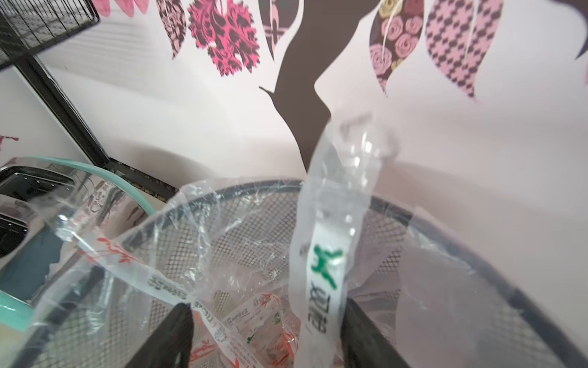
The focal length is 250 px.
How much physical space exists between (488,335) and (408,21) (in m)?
0.173

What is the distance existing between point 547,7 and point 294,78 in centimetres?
16.5

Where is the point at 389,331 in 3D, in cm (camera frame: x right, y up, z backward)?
(5.9, -8.7, -17.4)

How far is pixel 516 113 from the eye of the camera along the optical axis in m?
0.193

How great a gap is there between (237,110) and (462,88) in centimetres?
21.9

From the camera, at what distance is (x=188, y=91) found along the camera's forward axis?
1.033 feet

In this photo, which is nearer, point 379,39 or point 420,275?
point 420,275

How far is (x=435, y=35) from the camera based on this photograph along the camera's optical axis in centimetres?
17.9

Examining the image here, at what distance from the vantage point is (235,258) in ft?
0.556

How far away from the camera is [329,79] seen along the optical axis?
229 mm

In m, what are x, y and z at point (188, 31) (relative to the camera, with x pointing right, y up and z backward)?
(-0.114, 0.153, -0.253)

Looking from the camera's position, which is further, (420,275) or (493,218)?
(493,218)

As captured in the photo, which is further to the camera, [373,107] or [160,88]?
[160,88]

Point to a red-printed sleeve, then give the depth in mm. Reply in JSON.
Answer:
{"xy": [131, 263], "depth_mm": 126}

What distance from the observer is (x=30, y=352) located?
10.4 cm

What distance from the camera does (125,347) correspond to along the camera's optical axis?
137 millimetres

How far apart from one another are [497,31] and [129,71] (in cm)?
41.1

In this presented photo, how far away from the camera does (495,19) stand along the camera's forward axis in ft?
0.534

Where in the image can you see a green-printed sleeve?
[326,267]
